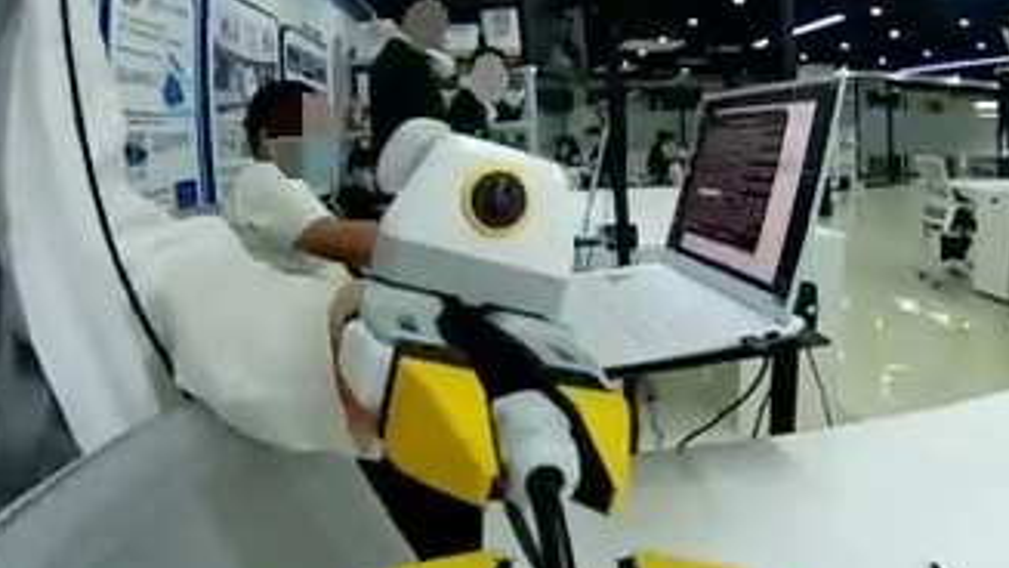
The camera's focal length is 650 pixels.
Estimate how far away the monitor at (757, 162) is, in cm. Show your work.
True size ≈ 21.4 cm
Opposite edges: (730, 272), (776, 87)
Size in pixels = √((776 − 730)² + (272 − 87)²) = 191 px
Distance = focal length × true size ÷ size in pixels = 650 × 21.4 ÷ 191 = 72.8 cm
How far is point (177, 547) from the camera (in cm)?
22.3
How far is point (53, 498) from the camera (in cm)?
17.1
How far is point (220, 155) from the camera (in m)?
2.395
